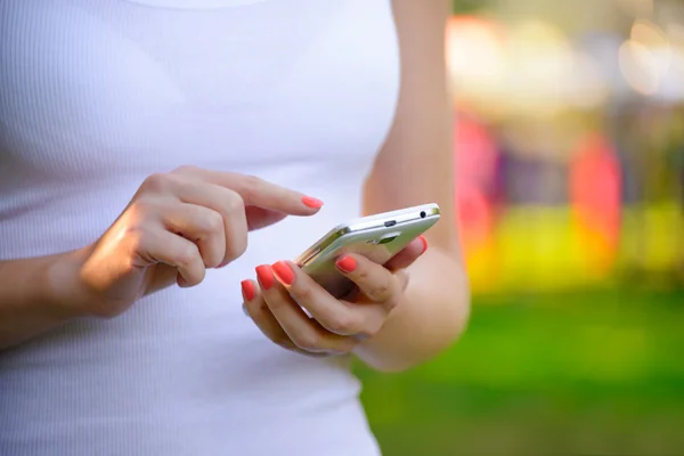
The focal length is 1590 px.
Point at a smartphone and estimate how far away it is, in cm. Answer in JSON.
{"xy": [365, 243], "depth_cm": 103.3}
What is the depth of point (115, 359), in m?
1.090
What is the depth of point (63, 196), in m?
1.096
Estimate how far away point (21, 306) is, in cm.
105.2
